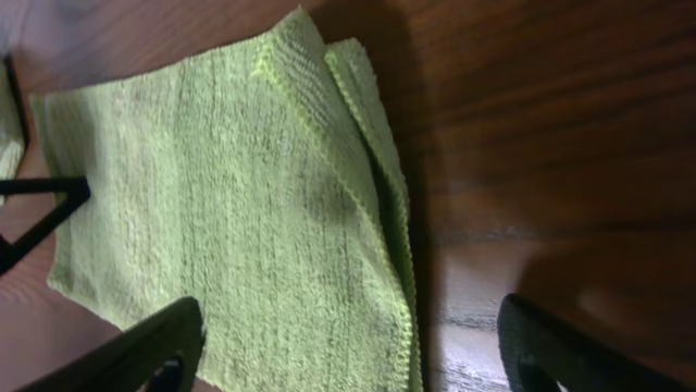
**Question:** What is the forward (approach-axis) distance from the jaw tips to the green cloth at column 231, row 148? (Unit: centimeters)
**Answer:** 7.8 centimeters

**Question:** How much should the hand move in the plane perpendicular to the gripper's axis to point right at the green cloth at column 231, row 148? (Unit: centimeters)
**Answer:** left by 5.1 centimeters, up by 2.5 centimeters

